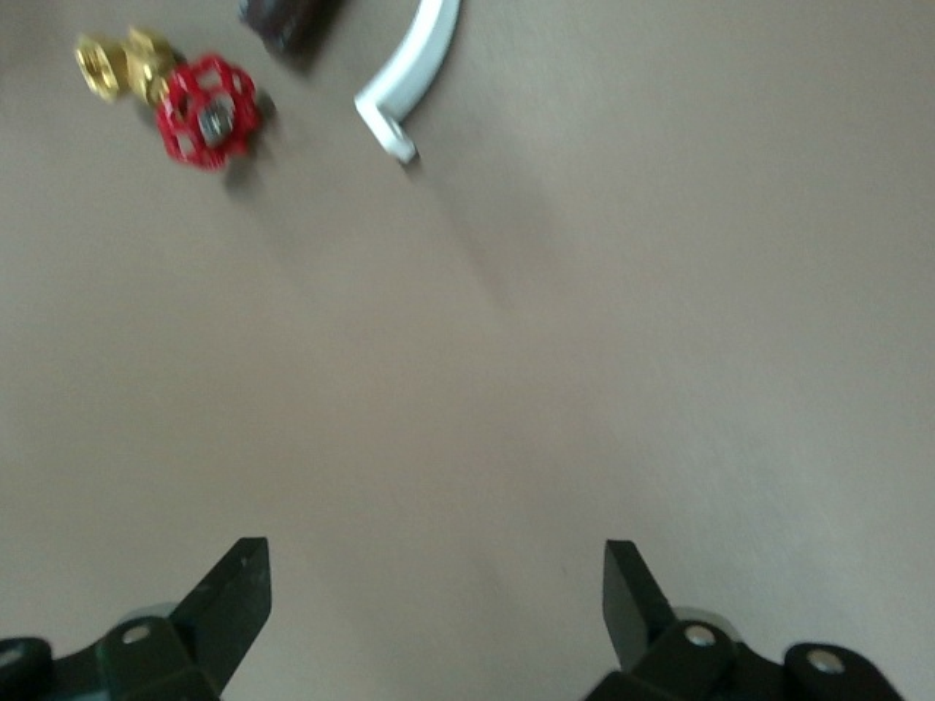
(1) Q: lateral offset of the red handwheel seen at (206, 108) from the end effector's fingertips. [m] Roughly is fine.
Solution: 0.11 metres left
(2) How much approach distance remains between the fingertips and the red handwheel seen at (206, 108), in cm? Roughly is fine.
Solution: approx. 10 centimetres
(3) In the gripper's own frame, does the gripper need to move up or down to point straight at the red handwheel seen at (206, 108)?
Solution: up
